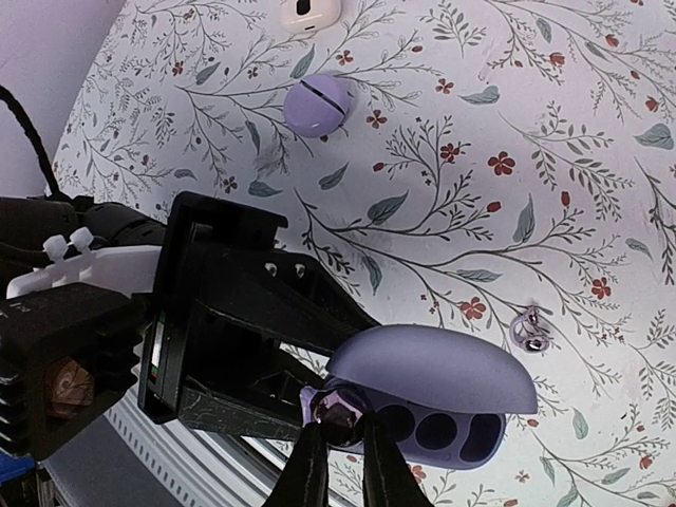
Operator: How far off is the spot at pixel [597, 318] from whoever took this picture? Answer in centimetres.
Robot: 18.9
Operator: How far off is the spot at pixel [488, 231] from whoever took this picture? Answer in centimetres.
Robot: 21.7
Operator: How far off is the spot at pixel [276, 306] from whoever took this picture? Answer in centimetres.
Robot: 11.4
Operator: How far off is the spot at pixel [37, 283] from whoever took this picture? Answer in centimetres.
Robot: 7.3
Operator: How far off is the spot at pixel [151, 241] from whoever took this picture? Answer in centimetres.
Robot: 16.1
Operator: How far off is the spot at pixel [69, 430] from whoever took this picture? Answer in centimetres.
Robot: 6.6
